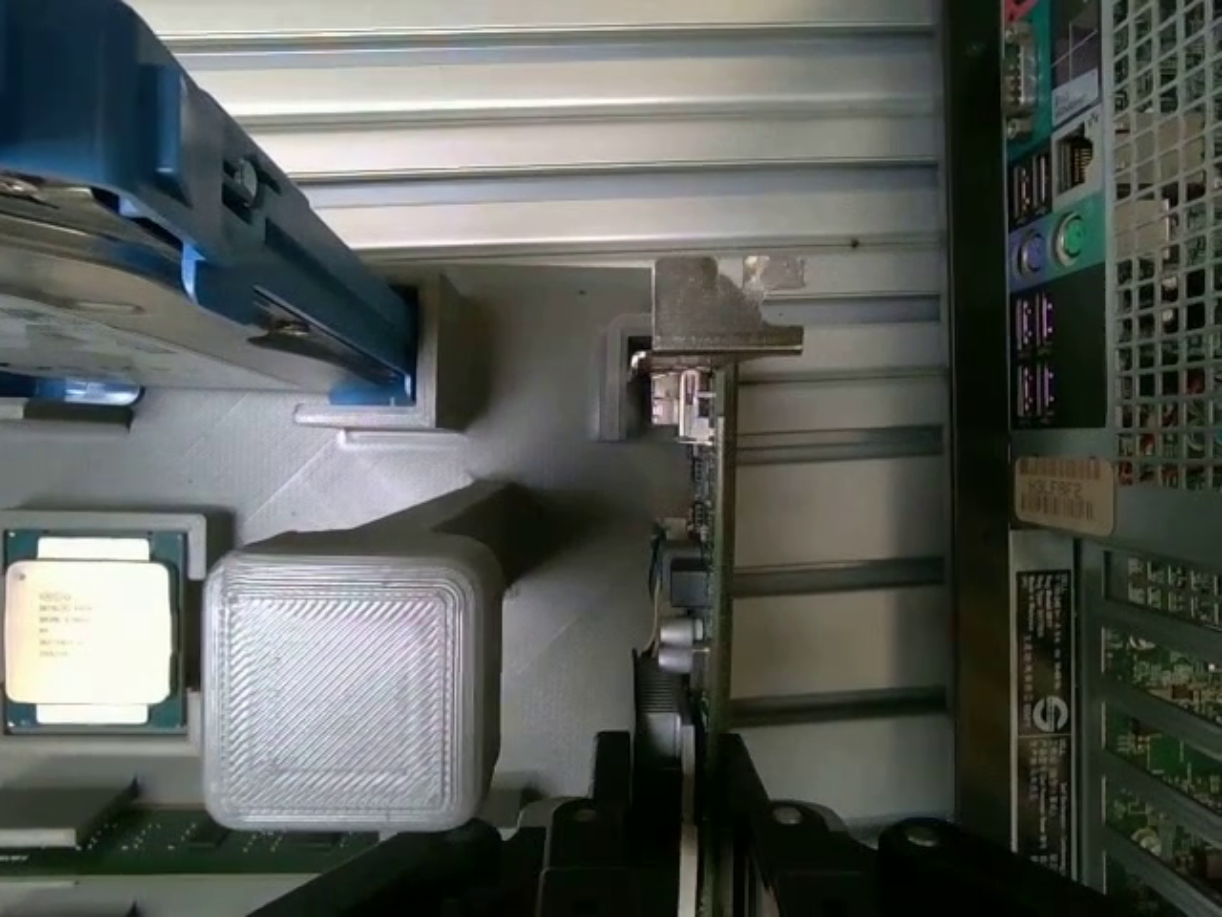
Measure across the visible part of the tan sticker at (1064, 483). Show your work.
Physical span ≈ 1.8 cm
Opposite edges: (1064, 457), (1064, 530)
Apparent span = 530 − 457 = 73 px
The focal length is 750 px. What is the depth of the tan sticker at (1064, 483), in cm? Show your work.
Distance from the camera = focal length × physical span / apparent span = 750 × 1.8 / 73 = 18.5 cm
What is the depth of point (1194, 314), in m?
0.145
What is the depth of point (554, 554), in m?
0.215
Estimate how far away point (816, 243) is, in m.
0.221
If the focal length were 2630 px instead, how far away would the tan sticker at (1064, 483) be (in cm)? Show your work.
Distance from the camera = focal length × physical span / apparent span = 2630 × 1.8 / 73 = 64.8 cm
